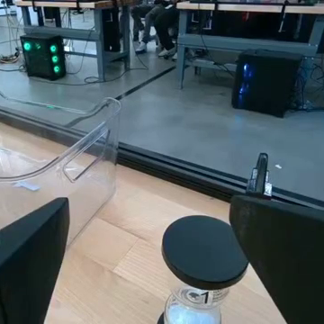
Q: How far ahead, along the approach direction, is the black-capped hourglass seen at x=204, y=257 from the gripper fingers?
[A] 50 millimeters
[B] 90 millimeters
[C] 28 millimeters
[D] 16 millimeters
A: C
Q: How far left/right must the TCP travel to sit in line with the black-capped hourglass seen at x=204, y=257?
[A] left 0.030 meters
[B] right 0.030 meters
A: B
